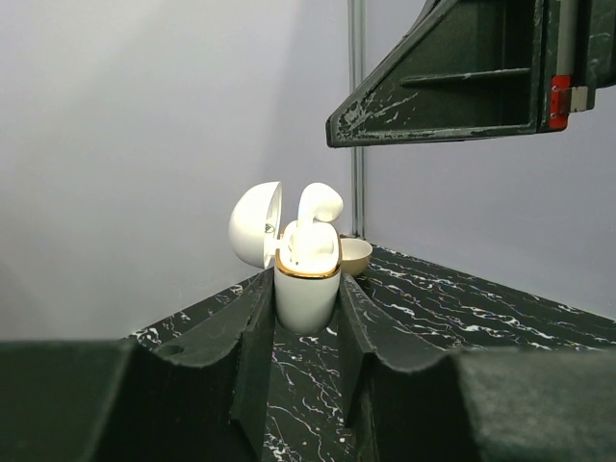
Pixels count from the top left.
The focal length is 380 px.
Query: What's the actual width across the rounded white hinged lid at (255,217), in inches?
Result: 0.7 in
Query: Compute the depth of the charging case at (306,286) in camera coordinates. (in inches)
Result: 4.6 in
Query: Tell me how far into the scene the rounded white hinged lid at (255,217) sits, measured from the camera. (in inches)
Result: 4.7 in
